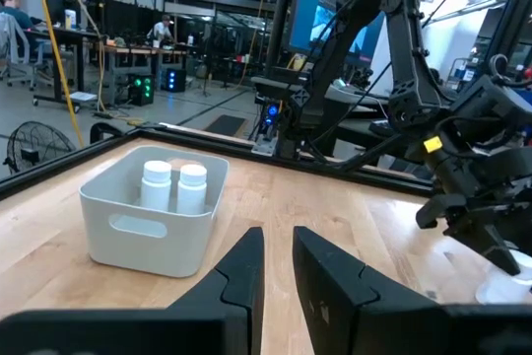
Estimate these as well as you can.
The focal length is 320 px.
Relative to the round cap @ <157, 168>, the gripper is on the right.
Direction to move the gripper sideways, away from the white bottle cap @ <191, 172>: right.
